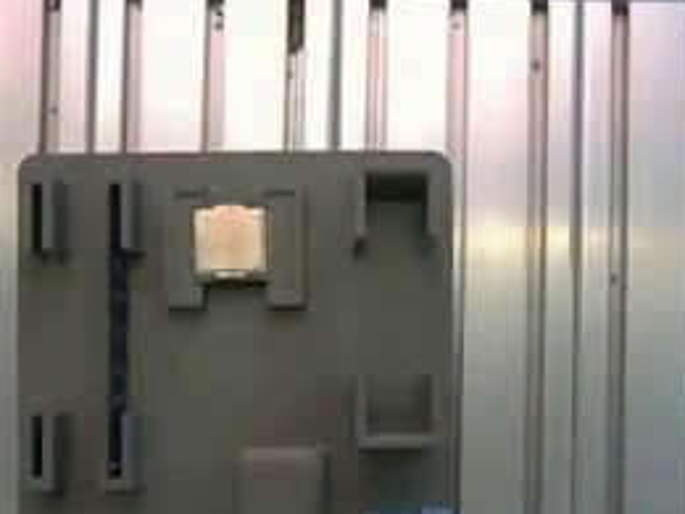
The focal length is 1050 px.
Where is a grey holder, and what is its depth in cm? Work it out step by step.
Pixel: (235, 320)
Edge pixels: (22, 380), (454, 380)
Span in pixels = 454 - 22 = 432 px
Actual span ~ 20.6 cm
Depth = focal length * actual span / span in pixels = 1050 * 20.6 / 432 = 50.1 cm
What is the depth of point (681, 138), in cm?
51.5
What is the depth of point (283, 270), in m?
0.492
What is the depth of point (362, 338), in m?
0.499
